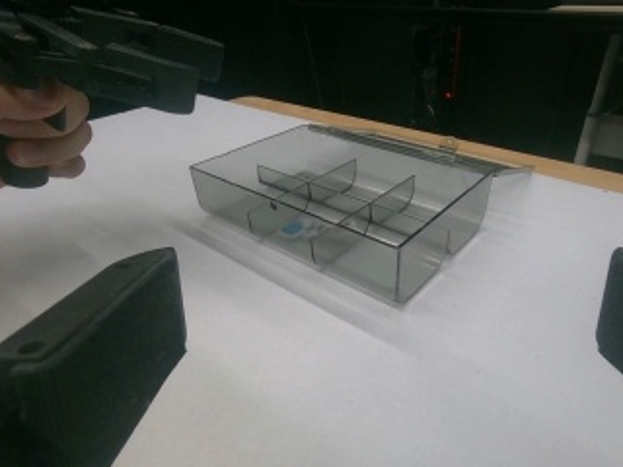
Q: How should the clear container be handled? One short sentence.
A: Grip it gently and keep it level, since the plastic could crack and small contents could spill.
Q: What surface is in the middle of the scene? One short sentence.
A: It is a plain white tabletop.
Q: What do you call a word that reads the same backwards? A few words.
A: A palindrome
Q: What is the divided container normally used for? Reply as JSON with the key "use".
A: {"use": "sorting and storing small items"}
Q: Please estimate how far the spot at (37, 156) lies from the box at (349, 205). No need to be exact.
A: Around 21 centimeters.
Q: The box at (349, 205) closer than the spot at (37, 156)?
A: No.
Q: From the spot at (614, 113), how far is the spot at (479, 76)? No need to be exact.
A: Around 60 centimeters.
